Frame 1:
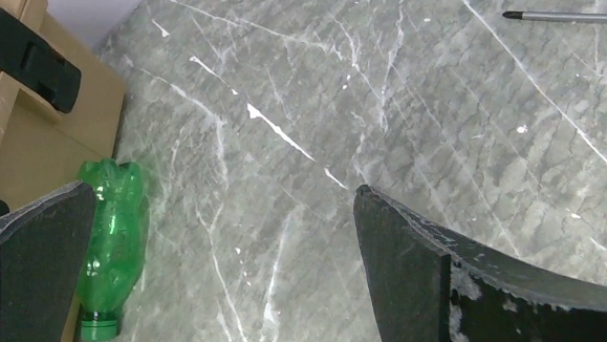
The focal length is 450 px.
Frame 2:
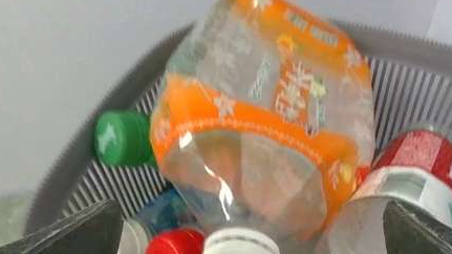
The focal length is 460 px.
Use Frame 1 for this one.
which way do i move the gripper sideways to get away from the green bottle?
right
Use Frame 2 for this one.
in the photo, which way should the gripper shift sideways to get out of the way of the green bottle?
right
